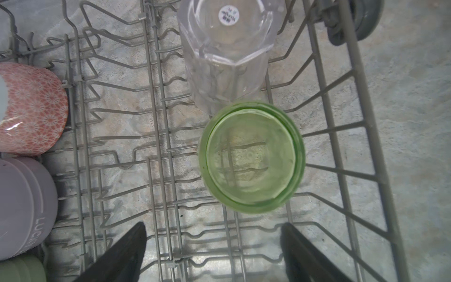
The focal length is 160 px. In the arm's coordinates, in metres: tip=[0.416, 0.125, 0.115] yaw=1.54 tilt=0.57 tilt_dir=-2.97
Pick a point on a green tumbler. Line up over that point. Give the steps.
Green tumbler: pixel (251, 156)
Going straight down, the gripper lands at: (222, 193)
Error right in the picture ~ 0.036 m
Error up in the picture ~ 0.041 m
Picture right, in the arm's axes = (cos(yaw), sin(yaw)) = (cos(1.54), sin(1.54)) = (0.031, 1.000)
Picture up, in the arm's axes = (-sin(yaw), cos(yaw)) = (-1.000, 0.031)
Move = error right * picture right + error up * picture up = 0.036 * (0.031, 1.000) + 0.041 * (-1.000, 0.031) = (-0.040, 0.037) m
New position = tip + move = (0.416, 0.125) + (-0.040, 0.037) = (0.376, 0.162) m
Distance to move = sqrt((-0.040)**2 + 0.037**2) = 0.054 m
Lined up before the move (within 0.02 m)? 0.054 >= 0.02, so no
